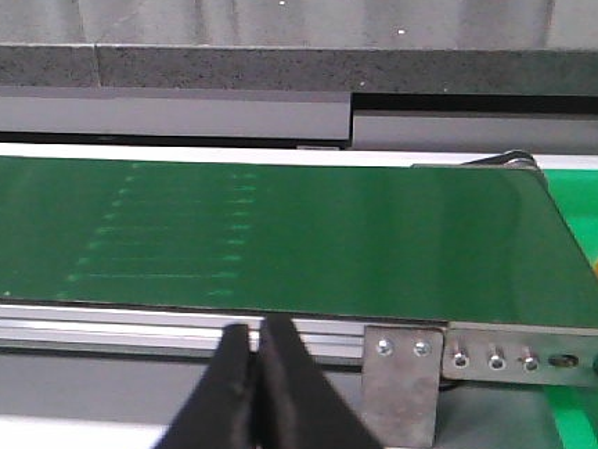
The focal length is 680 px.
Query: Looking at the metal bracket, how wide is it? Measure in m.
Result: 0.033 m.
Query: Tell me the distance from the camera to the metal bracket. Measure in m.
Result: 0.296 m.
